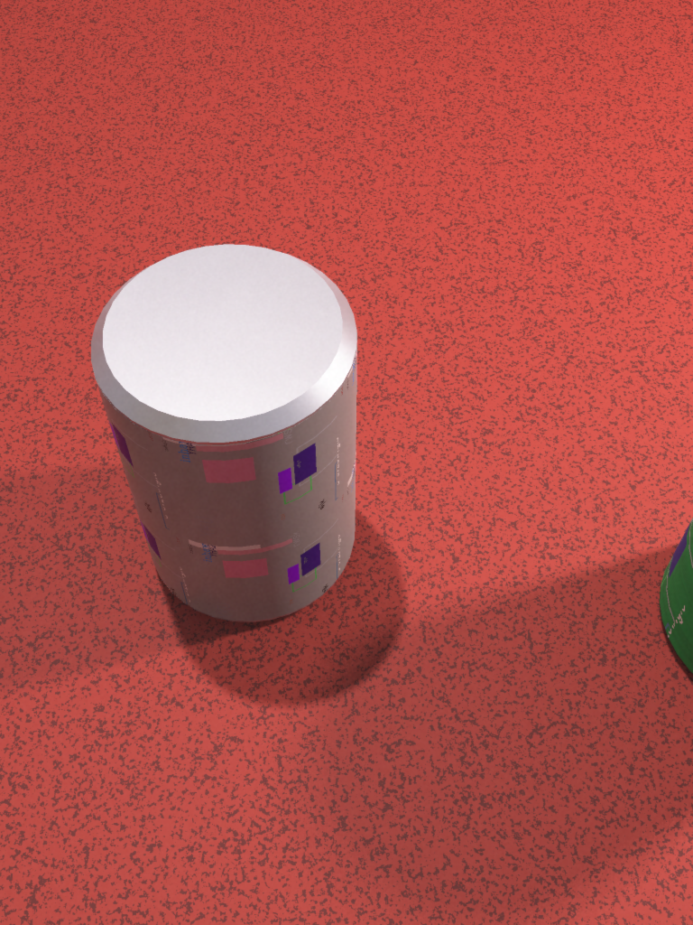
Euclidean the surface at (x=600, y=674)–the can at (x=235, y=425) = 158 mm
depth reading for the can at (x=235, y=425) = 257 mm
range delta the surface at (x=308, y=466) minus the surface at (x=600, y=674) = -53 mm
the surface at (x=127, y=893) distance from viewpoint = 294 mm
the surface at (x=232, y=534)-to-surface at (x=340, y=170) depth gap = 192 mm
